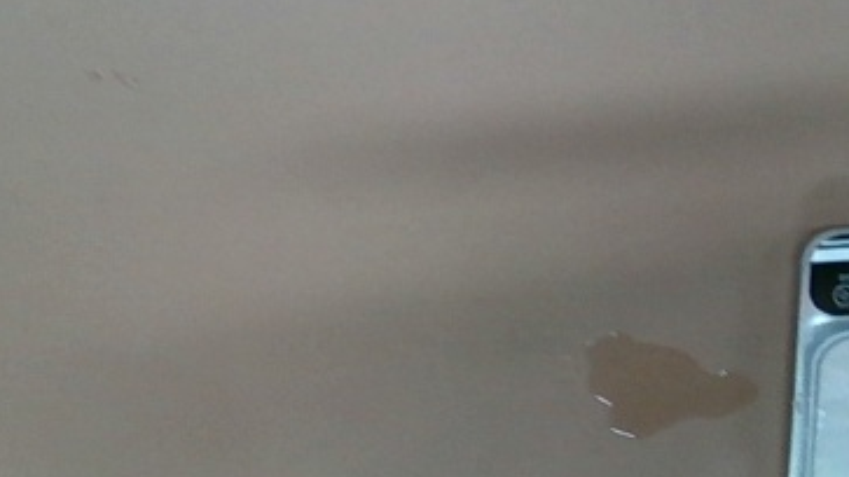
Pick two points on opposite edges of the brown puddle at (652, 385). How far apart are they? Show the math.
True size ≈ 9.7 cm
Edge pixels: (590, 385), (754, 385)
Apparent size = 754 − 590 = 164 px
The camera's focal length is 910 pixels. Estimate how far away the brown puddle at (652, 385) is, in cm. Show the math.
Depth = focal length × true size ÷ apparent size = 910 × 9.7 ÷ 164 = 53.8 cm
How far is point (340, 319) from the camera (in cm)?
53.2
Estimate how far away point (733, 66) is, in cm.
47.5
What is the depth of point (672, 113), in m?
0.48
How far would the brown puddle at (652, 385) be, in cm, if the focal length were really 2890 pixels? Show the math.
Depth = focal length × true size ÷ apparent size = 2890 × 9.7 ÷ 164 = 170.9 cm
